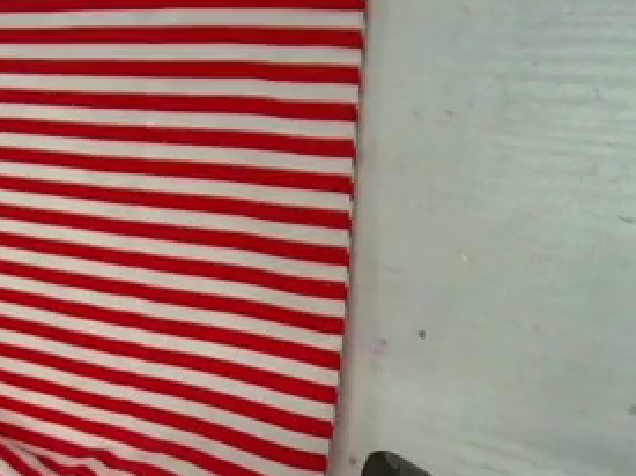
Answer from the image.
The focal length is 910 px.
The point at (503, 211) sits 23.8 cm from the camera.
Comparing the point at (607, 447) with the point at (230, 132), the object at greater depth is the point at (230, 132).
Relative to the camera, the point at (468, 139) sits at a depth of 24.2 cm.
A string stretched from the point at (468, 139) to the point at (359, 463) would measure 9.0 cm.
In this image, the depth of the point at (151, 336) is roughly 27.6 cm.
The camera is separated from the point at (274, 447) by 25.9 cm.
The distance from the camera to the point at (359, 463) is 25.3 cm.
